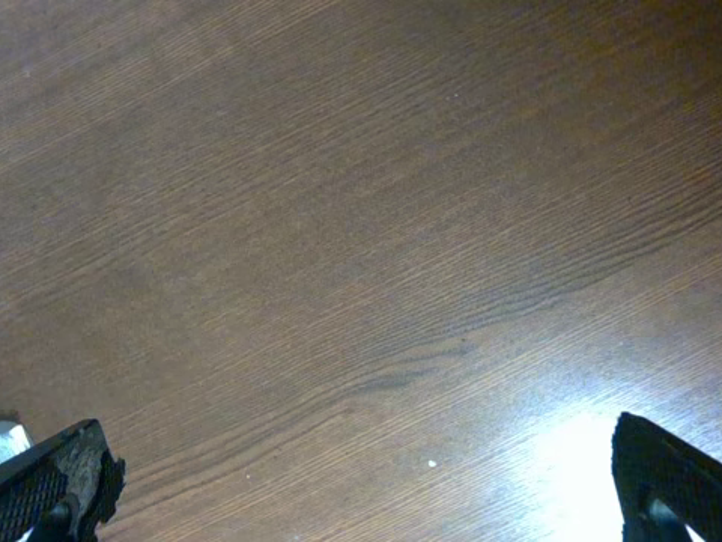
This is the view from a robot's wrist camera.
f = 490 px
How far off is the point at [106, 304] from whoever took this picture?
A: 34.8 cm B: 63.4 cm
A
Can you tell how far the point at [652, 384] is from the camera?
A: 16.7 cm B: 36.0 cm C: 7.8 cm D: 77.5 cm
B
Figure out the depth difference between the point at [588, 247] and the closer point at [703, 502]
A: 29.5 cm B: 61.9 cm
A
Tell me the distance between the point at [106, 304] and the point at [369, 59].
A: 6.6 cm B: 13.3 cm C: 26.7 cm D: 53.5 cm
C
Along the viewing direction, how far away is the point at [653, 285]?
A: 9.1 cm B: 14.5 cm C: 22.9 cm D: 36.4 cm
D
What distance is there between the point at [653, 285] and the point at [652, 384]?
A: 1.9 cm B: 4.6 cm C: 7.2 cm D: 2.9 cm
C
